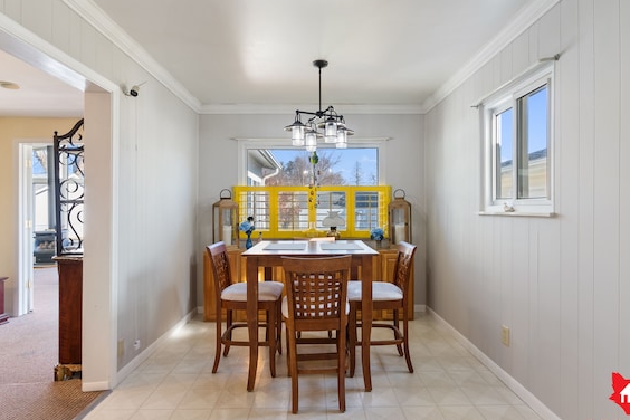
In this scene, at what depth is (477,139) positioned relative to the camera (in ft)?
10.1

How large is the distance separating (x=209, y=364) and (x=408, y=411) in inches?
62.4

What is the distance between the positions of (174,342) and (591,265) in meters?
3.28

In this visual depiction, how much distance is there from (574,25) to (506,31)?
681 millimetres

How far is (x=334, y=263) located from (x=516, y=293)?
4.11ft

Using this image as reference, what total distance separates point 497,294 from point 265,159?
10.0 ft

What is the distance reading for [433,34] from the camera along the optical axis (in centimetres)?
265

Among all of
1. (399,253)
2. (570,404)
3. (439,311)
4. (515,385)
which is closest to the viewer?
(570,404)

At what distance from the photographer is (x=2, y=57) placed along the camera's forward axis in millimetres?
2913

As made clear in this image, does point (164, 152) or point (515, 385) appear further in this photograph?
point (164, 152)

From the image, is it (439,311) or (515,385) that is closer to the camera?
(515,385)

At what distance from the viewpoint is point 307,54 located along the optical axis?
2.99 meters

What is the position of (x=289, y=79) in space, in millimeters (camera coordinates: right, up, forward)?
(-244, 1264, 3590)

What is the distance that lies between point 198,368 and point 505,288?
93.4 inches

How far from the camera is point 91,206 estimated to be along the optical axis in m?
2.49

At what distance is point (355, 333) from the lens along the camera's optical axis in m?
2.74

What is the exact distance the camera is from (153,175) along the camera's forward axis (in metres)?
3.24

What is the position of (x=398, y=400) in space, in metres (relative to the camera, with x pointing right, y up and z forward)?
(0.54, -1.23, 2.38)

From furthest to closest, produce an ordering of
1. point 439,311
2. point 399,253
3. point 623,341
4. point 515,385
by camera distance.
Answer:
point 439,311 > point 399,253 > point 515,385 > point 623,341

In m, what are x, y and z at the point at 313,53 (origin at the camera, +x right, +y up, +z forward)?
(-0.01, 1.26, 2.97)

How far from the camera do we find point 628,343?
1572 millimetres

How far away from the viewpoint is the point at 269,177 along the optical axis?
4627mm

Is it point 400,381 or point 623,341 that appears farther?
point 400,381
